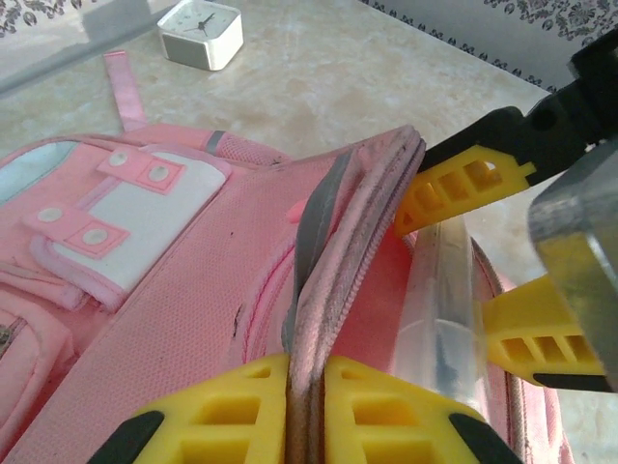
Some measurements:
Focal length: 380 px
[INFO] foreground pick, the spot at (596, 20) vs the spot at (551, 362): the spot at (551, 362)
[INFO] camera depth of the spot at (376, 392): 7.2 cm
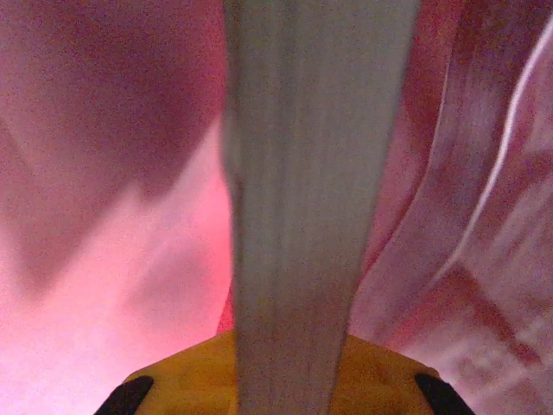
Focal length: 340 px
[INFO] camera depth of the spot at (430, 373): 6.6 cm
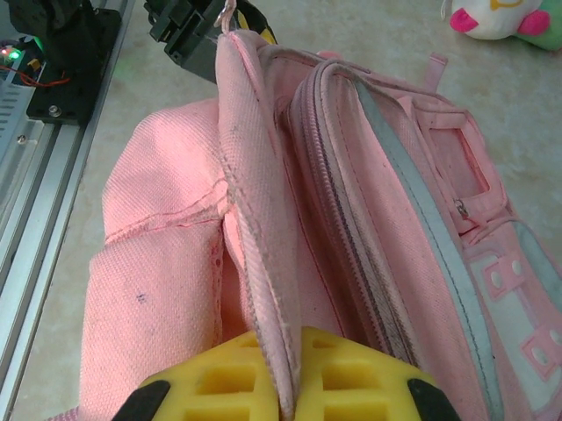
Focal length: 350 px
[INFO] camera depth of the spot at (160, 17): 26.7 cm
